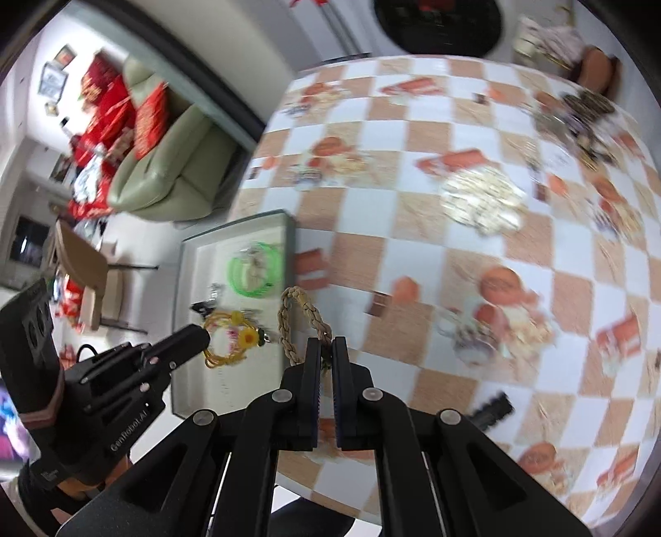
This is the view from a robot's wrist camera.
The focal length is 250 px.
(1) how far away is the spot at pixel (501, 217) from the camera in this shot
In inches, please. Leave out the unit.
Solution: 8.5
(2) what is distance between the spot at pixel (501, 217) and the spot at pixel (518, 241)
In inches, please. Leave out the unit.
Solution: 1.3
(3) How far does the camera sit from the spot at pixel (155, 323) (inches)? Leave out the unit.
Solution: 53.4
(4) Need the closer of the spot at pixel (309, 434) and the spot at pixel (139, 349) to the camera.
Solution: spot at pixel (309, 434)
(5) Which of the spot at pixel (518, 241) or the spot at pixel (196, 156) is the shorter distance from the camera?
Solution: spot at pixel (518, 241)
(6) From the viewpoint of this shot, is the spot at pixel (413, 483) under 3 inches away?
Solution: Yes
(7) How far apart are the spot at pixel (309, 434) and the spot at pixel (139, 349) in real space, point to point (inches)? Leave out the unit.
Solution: 6.4
